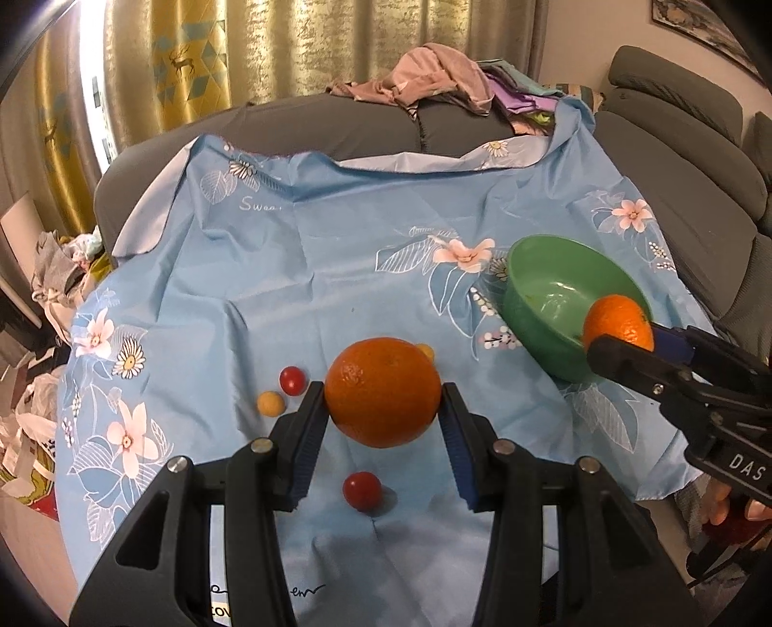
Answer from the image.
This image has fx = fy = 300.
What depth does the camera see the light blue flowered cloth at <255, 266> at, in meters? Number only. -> 0.361
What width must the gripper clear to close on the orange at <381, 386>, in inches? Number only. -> 1.7
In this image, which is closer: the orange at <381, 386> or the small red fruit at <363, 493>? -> orange
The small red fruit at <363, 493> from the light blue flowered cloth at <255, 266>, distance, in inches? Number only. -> 11.9
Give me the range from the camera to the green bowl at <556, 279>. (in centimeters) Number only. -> 37.3
